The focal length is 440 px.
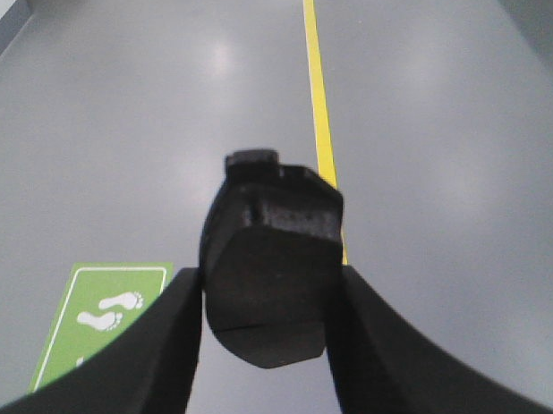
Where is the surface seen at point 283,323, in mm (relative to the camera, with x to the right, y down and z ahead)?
(2, 36, 140)

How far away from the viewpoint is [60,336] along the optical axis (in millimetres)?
1127

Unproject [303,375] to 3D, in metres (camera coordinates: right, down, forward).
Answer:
(0.063, 0.395, 1.060)

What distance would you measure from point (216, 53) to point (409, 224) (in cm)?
119.0

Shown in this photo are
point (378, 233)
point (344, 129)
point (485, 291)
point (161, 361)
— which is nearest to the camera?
point (161, 361)

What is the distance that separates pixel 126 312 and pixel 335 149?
868 mm

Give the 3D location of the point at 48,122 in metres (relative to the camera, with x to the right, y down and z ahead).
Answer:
(-0.884, -0.330, 1.693)

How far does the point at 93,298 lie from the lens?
119.3 cm

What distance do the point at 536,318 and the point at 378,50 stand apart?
4.266 feet

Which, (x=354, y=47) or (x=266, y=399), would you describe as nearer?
(x=266, y=399)

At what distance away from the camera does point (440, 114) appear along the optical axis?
1683 millimetres

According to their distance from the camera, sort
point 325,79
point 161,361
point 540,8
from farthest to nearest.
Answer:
point 540,8 > point 325,79 > point 161,361

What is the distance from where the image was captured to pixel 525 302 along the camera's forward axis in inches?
46.58

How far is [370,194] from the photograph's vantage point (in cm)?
143.0

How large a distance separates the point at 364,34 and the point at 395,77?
36.4 centimetres

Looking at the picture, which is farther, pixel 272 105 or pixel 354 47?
pixel 354 47

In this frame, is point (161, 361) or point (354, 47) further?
point (354, 47)

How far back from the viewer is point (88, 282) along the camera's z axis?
4.018ft

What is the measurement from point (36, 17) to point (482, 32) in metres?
2.24

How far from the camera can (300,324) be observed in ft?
0.46

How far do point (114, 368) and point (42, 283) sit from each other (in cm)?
132.0

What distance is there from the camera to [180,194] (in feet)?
4.70

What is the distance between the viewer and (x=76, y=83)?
6.093 feet
